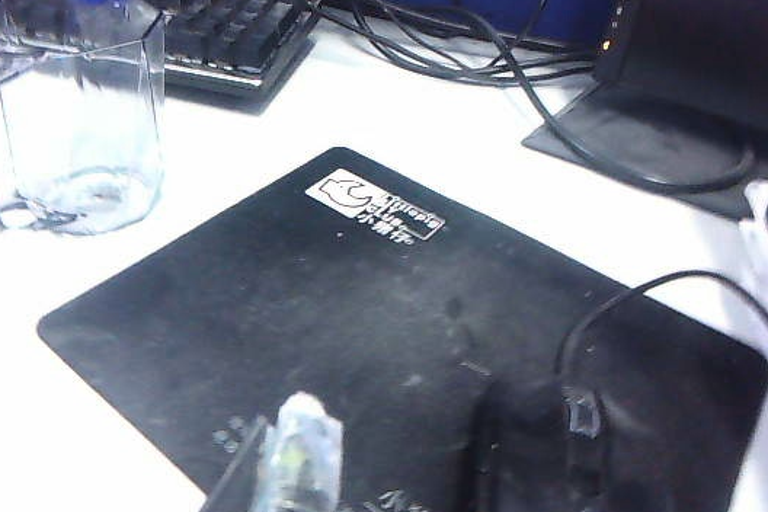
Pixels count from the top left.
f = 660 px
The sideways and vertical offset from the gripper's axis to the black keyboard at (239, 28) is 65 mm to the left and 70 mm down.
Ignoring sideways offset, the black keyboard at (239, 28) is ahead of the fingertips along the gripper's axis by 369 mm.
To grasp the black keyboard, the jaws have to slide left.
